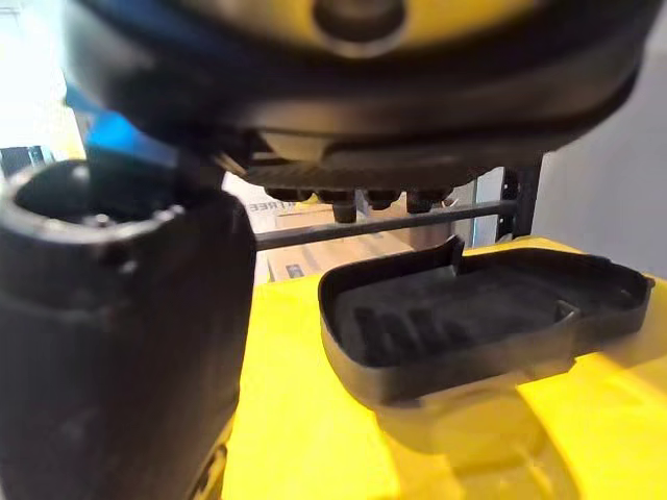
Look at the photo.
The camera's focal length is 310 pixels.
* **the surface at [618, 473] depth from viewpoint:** 17 centimetres
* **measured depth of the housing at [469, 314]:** 30 centimetres
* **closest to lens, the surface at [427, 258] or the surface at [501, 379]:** the surface at [501, 379]
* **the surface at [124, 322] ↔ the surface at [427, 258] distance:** 35 centimetres
